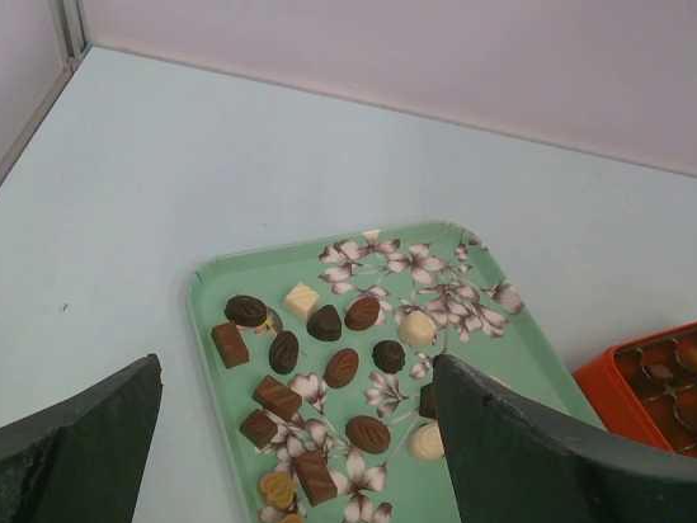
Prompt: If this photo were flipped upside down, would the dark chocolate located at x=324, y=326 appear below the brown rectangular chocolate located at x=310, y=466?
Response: Yes

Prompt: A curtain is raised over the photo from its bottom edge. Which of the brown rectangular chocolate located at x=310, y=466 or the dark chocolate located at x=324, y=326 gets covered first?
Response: The brown rectangular chocolate

